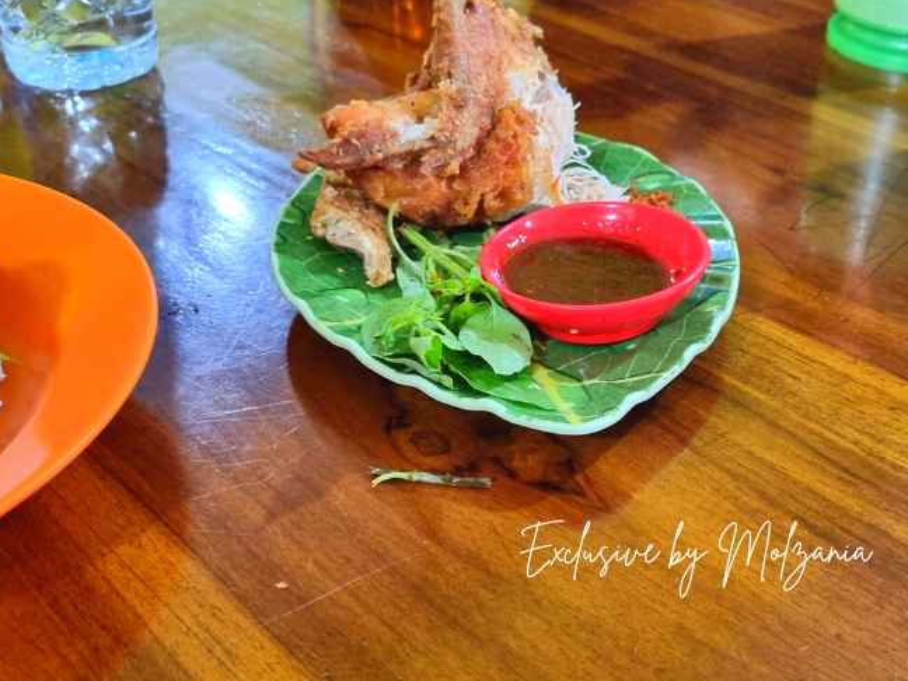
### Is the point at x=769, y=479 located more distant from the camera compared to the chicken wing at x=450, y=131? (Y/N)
N

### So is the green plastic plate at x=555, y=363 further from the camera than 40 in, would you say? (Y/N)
N

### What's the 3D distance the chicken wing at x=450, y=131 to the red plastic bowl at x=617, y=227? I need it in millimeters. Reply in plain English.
Between the chicken wing at x=450, y=131 and the red plastic bowl at x=617, y=227, the distance is 84 mm.

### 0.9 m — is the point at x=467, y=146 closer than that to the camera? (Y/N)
Y

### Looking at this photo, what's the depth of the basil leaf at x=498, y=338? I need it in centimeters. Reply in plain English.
The z-distance from the camera to the basil leaf at x=498, y=338 is 61.6 cm.

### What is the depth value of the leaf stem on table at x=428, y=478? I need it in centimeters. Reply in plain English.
Along the camera's viewing axis, the leaf stem on table at x=428, y=478 is 59.6 cm out.

